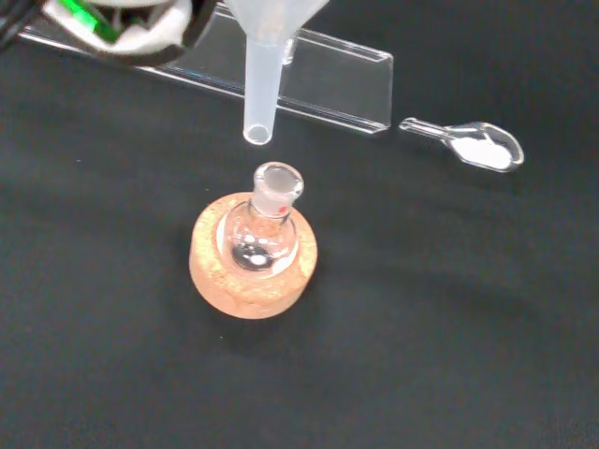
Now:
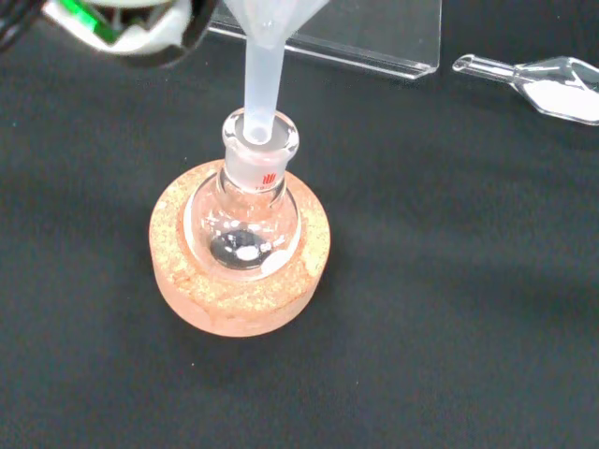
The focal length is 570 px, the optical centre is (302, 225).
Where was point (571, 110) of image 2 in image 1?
[485, 161]
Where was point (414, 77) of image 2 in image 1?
[371, 132]
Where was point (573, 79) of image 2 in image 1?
[484, 138]
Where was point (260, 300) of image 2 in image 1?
[271, 292]
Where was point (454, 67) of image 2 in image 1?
[401, 127]
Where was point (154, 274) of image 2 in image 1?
[191, 273]
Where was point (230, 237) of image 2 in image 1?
[251, 248]
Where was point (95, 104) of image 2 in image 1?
[138, 148]
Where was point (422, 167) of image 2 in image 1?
[378, 201]
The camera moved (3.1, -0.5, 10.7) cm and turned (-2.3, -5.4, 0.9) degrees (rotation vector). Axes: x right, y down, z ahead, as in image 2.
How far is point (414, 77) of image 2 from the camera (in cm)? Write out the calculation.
Match in image 1: (371, 132)
Lens distortion: small
With the camera's turn undone = (371, 132) rotated by (2.3, 5.4, -0.9) degrees = (425, 105)
Shift in y = 105 - 77 = 28 px
Pixels from centre = 105 - 225 = -120 px
Depth = (focal length * move down - pixels from centre * move ahead) / shift = (570 * (-0.5) - (-120) * 10.7) / 28 = (-285 - (-1284)) / 28 = 999 / 28 = 35.7 cm
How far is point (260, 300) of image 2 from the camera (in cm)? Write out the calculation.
Match in image 1: (271, 292)
Lens distortion: small
With the camera's turn undone = (271, 292) rotated by (2.3, 5.4, -0.9) degrees = (326, 269)
Shift in x = 326 - 260 = 66 px
Pixels from centre = 326 - 302 = 24 px
Depth = (focal length * move right - pixels from centre * move ahead) / shift = (570 * 3.1 - 24 * 10.7) / 66 = (1767 - 256.8) / 66 = 1510.2 / 66 = 22.9 cm
